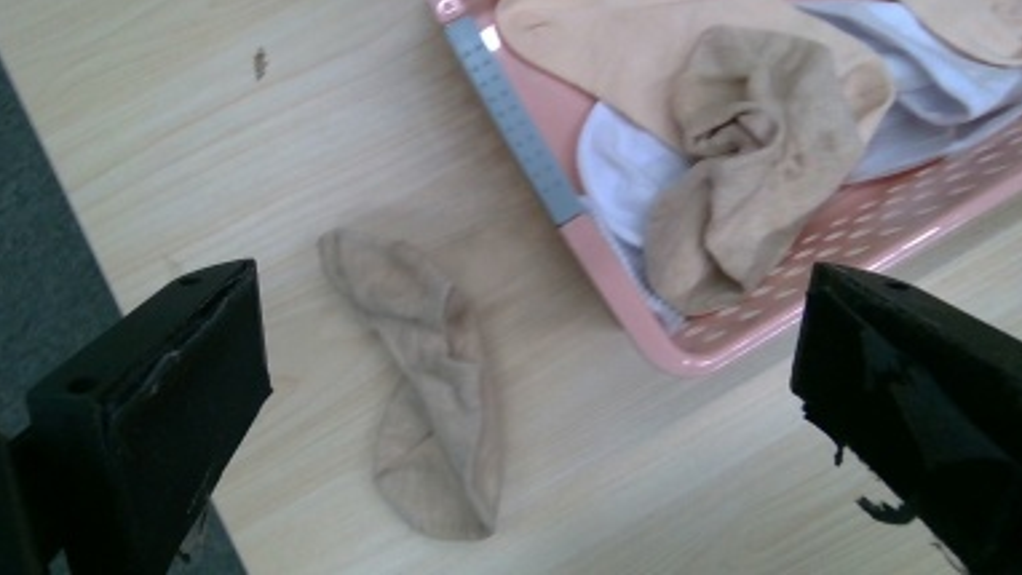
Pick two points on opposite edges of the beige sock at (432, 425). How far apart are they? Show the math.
Real span: about 14.1 cm
Edge pixels: (387, 240), (460, 539)
Span in the image = sqrt((460 - 387)^2 + (539 - 240)^2) = 308 px
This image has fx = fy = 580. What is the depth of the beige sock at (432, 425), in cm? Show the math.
Distance from the camera = focal length * real span / span in the image = 580 * 14.1 / 308 = 26.6 cm
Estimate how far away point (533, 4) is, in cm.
27.5
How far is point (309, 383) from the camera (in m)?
0.27
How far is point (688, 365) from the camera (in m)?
0.19
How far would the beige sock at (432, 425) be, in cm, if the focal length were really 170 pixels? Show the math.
Distance from the camera = focal length * real span / span in the image = 170 * 14.1 / 308 = 7.8 cm
